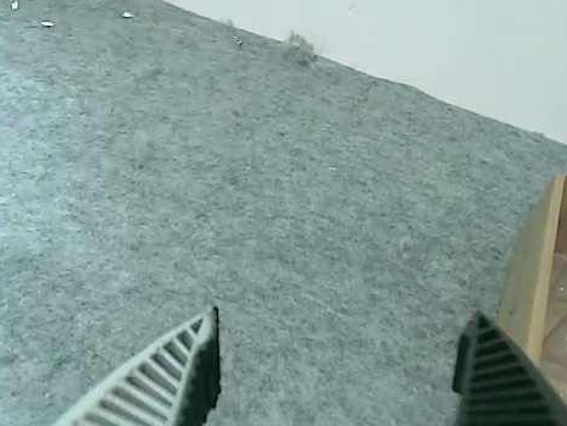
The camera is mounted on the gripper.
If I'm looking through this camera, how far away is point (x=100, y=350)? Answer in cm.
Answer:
27 centimeters
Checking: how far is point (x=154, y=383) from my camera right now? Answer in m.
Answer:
0.10 meters
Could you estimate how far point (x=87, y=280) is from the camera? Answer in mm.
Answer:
295 millimeters
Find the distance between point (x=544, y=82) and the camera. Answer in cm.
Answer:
49 centimeters
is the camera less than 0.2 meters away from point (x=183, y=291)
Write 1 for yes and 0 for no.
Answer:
0
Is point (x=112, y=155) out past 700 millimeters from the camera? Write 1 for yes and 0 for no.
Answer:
0
